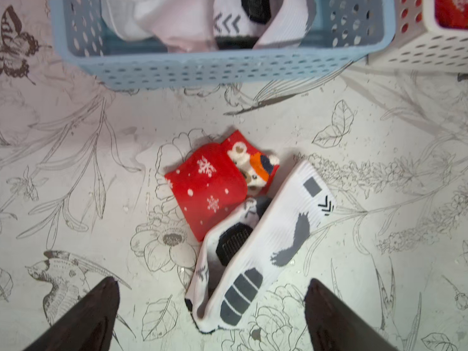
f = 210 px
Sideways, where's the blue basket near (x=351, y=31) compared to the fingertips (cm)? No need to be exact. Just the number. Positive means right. 15
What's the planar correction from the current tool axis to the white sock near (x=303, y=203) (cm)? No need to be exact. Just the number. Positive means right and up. 11, -6
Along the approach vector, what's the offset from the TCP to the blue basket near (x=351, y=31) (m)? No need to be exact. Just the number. 0.20
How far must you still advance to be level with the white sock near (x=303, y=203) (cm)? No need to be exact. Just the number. 15
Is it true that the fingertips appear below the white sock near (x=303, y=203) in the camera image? yes
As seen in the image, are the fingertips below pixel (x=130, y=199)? yes
